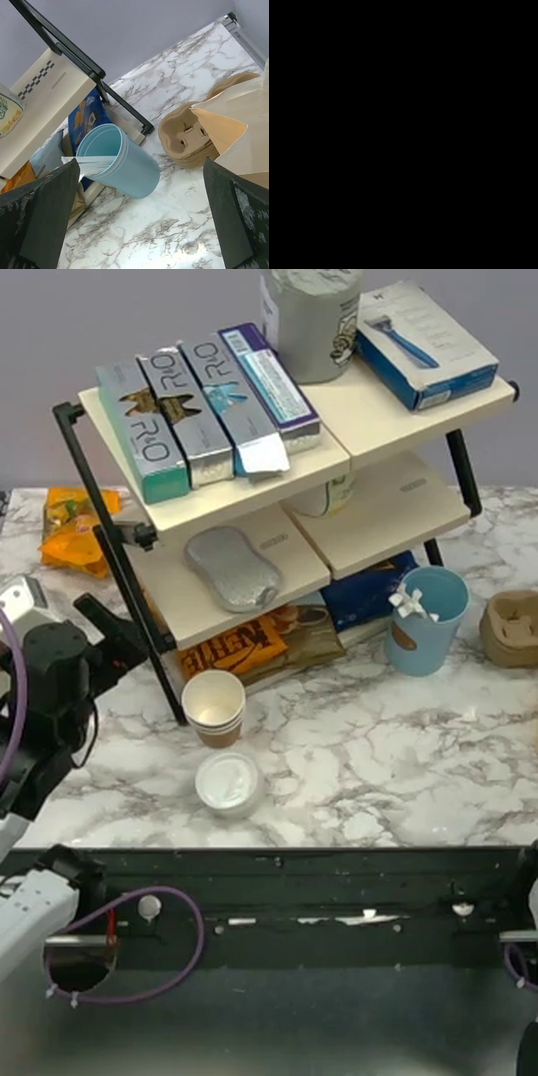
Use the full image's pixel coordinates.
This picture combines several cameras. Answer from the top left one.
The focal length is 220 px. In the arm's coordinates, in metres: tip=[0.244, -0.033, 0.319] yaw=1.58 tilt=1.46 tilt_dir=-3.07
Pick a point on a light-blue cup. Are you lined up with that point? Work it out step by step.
Light-blue cup: at (120, 162)
Where the gripper would land, going straight down: (227, 231)
Gap right in the picture ≈ -0.134 m
Gap up in the picture ≈ 0.101 m
Picture right, in the arm's axes = (cos(yaw), sin(yaw)) = (cos(1.58), sin(1.58)) = (-0.009, 1.000)
Picture up, in the arm's axes = (-sin(yaw), cos(yaw)) = (-1.000, -0.009)
Move = gap right × picture right + gap up × picture up = -0.134 × (-0.009, 1.000) + 0.101 × (-1.000, -0.009) = (-0.100, -0.135) m
Target = tip + move = (0.244, -0.033) + (-0.100, -0.135) = (0.144, -0.168) m
Distance to move = √((-0.100)² + (-0.135)²) = 0.168 m
Lined up (within 0.02 m)? 0.168 ≥ 0.02, so no
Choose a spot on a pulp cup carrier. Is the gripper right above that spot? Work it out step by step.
Pulp cup carrier: at (184, 137)
Where the gripper would land, going straight down: (227, 231)
Gap right in the picture ≈ -0.041 m
Gap up in the picture ≈ 0.172 m
Picture right, in the arm's axes = (cos(yaw), sin(yaw)) = (cos(1.58), sin(1.58)) = (-0.009, 1.000)
Picture up, in the arm's axes = (-sin(yaw), cos(yaw)) = (-1.000, -0.009)
Move = gap right × picture right + gap up × picture up = -0.041 × (-0.009, 1.000) + 0.172 × (-1.000, -0.009) = (-0.172, -0.043) m
Target = tip + move = (0.244, -0.033) + (-0.172, -0.043) = (0.072, -0.076) m
Distance to move = √((-0.172)² + (-0.043)²) = 0.177 m
Lined up (within 0.02 m)? 0.177 ≥ 0.02, so no
